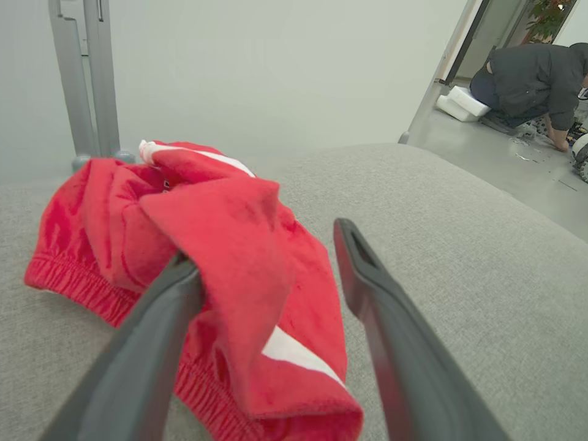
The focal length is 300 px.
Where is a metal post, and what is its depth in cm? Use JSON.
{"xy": [103, 80], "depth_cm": 49.9}
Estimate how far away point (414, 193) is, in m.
0.392
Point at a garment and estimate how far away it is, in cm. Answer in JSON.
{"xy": [120, 221], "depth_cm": 12.4}
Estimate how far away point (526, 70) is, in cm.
211.1
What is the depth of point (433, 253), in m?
0.290
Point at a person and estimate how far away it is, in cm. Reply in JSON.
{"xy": [538, 74], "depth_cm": 207.8}
